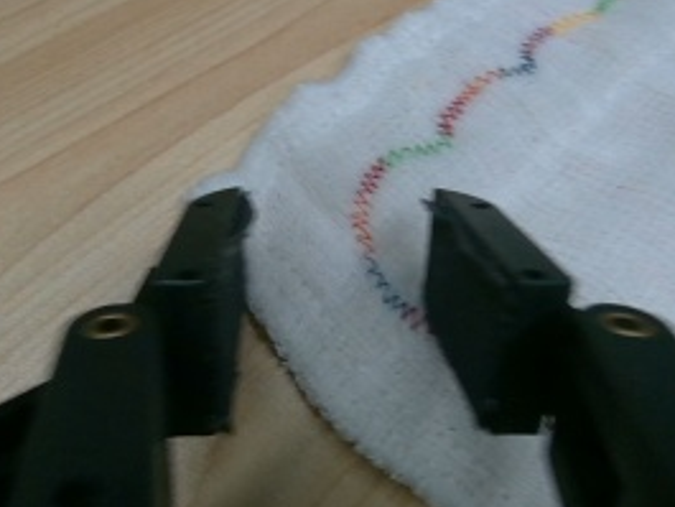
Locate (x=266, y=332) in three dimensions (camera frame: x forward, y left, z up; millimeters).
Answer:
(95, 12, -14)

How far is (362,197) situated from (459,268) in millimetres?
27

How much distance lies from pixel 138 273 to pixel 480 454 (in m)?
0.07

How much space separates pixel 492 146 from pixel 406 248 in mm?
36

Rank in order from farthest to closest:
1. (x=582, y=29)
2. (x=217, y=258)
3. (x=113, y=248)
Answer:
(x=582, y=29) → (x=113, y=248) → (x=217, y=258)

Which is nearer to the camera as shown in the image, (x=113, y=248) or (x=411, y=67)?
(x=113, y=248)

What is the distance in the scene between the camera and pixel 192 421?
0.08 metres

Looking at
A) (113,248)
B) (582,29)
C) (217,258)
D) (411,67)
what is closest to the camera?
(217,258)

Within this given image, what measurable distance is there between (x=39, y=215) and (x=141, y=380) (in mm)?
68

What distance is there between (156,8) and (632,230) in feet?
0.42

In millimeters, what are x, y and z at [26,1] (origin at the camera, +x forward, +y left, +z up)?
(139, 82, 67)

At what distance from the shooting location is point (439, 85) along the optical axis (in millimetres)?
130

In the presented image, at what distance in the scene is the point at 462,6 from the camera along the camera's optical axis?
15.4cm

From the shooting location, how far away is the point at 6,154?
11.7cm

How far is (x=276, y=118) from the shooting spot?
123mm

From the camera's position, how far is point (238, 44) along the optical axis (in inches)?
5.51

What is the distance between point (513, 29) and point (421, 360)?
10.3 centimetres

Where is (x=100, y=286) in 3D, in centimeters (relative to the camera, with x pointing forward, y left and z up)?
(10.6, 4.7, -0.7)

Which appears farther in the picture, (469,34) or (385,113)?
(469,34)

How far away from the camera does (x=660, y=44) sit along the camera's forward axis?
0.513 ft

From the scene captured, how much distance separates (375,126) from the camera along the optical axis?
0.12 metres

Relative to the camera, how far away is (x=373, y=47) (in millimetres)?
139

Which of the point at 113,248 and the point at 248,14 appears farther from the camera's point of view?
the point at 248,14
